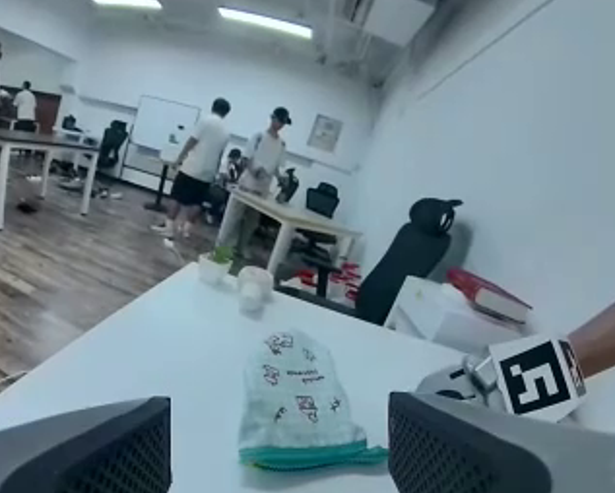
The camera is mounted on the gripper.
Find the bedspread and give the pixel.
I can't spot any bedspread.
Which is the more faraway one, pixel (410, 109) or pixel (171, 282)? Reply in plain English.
Of pixel (410, 109) and pixel (171, 282), the one farther from the camera is pixel (410, 109).
